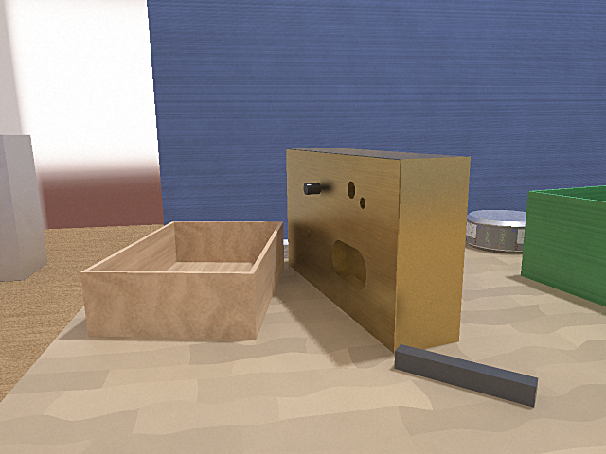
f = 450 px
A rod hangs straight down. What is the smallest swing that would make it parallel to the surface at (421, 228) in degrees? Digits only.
0
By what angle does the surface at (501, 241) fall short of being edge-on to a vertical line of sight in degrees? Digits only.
0
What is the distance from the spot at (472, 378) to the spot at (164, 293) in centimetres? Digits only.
18.8
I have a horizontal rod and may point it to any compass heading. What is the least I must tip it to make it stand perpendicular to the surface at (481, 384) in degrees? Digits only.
0
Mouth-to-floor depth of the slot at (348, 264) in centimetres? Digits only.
1.1
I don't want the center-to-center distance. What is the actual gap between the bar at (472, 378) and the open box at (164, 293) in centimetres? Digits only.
9.0
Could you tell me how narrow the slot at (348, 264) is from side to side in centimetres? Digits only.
2.8
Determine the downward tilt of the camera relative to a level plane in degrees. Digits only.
12
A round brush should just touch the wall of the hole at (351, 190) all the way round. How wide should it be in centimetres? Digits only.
1.2
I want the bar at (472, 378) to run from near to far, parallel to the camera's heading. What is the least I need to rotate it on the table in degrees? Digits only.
58
